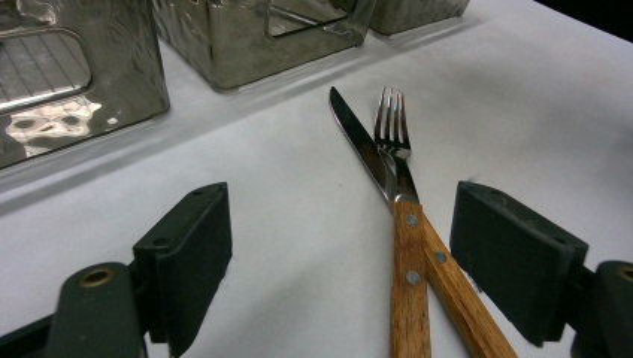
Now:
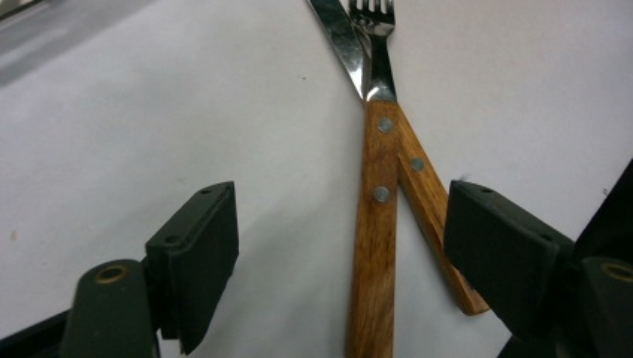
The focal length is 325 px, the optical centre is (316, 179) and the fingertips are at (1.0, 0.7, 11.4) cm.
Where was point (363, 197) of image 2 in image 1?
[396, 280]
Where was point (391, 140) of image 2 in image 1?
[418, 233]
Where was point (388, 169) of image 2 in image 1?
[417, 257]
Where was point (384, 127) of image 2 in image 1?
[411, 222]
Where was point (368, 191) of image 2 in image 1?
[400, 274]
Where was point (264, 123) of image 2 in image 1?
[307, 216]
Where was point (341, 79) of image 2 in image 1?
[371, 188]
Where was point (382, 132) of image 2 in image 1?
[410, 225]
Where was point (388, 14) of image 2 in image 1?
[405, 143]
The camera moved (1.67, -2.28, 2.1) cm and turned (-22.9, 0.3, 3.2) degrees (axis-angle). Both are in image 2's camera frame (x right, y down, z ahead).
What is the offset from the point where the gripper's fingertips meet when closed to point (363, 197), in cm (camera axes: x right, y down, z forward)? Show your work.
Same point in image 1: (396, 280)
Lens distortion: small
Without the rotation = (396, 280) rotated by (22.9, -0.3, -3.2) degrees = (393, 143)
Shift in y = 143 - 197 = -54 px
Pixels from centre = 143 - 179 = -36 px
Depth = (focal length * move down - pixels from centre * move ahead) / shift = (325 * (-2.28) - (-36) * 2.1) / (-54) = (-741 - (-75.6)) / (-54) = -665.4 / (-54) = 12.3 cm
Right of the camera = (x - centre x) * depth / focal length = (363 - 316) * 12.3 / 325 = 1.8 cm
Down from the camera = (y - centre y) * depth / focal length = (197 - 179) * 12.3 / 325 = 0.7 cm
From the fingertips = (right, down, depth) - fingertips = (1.8, 0.7, 12.3) - (1.0, 0.7, 11.4) = (0.8, 0.0, 0.9) cm
Is that point where the fingertips would close? maybe
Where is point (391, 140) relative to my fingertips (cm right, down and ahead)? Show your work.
Same point in image 1: (418, 233)
Lens distortion: small
Without the rotation = (418, 233) rotated by (22.9, -0.3, -3.2) degrees = (417, 95)
Shift in y = 95 - 140 = -45 px
Pixels from centre = 95 - 179 = -84 px
Depth = (focal length * move down - pixels from centre * move ahead) / shift = (325 * (-2.28) - (-84) * 2.1) / (-45) = (-741 - (-176.4)) / (-45) = -564.6 / (-45) = 12.5 cm
Right of the camera = (x - centre x) * depth / focal length = (391 - 316) * 12.5 / 325 = 2.9 cm
Down from the camera = (y - centre y) * depth / focal length = (140 - 179) * 12.5 / 325 = -1.5 cm
From the fingertips = (right, down, depth) - fingertips = (2.9, -1.5, 12.5) - (1.0, 0.7, 11.4) = (1.9, -2.2, 1.1) cm
Is that point where the fingertips would close? no
